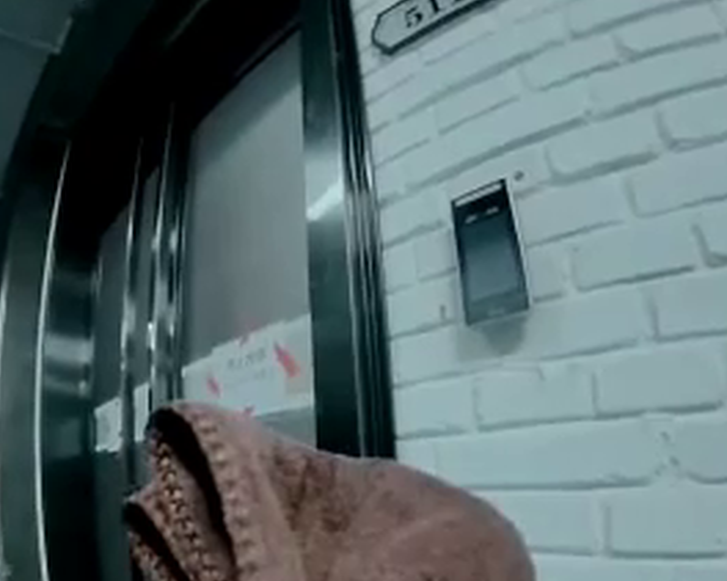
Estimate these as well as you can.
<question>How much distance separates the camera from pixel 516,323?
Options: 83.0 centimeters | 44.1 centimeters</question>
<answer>44.1 centimeters</answer>
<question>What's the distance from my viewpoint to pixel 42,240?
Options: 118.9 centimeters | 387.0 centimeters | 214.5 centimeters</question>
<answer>214.5 centimeters</answer>
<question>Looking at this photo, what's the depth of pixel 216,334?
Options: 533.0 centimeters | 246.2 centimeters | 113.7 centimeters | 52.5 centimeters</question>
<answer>113.7 centimeters</answer>
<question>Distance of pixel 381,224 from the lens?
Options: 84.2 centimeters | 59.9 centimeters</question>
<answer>59.9 centimeters</answer>
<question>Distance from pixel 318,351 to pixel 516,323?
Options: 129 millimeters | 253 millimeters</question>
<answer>253 millimeters</answer>
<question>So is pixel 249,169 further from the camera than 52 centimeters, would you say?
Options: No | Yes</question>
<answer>Yes</answer>
